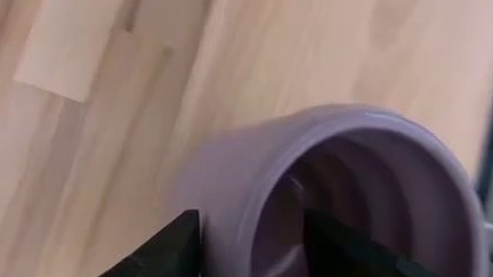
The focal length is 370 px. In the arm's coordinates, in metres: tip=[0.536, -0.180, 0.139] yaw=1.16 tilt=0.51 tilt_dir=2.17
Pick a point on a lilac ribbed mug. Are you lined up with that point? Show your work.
Lilac ribbed mug: at (386, 194)
Where the gripper would land: (178, 200)
Error right in the image ≈ 0.053 m
Error up in the image ≈ 0.008 m
Image right, in the arm's axes = (cos(yaw), sin(yaw)) = (cos(1.16), sin(1.16)) = (0.399, 0.917)
Image up, in the arm's axes = (-sin(yaw), cos(yaw)) = (-0.917, 0.399)
Move = error right * image right + error up * image up = 0.053 * (0.399, 0.917) + 0.008 * (-0.917, 0.399) = (0.014, 0.052) m
New position = tip + move = (0.536, -0.180) + (0.014, 0.052) = (0.550, -0.128) m
Distance to move = sqrt(0.014^2 + 0.052^2) = 0.054 m
Lined up (within 0.02 m)? 0.054 >= 0.02, so no
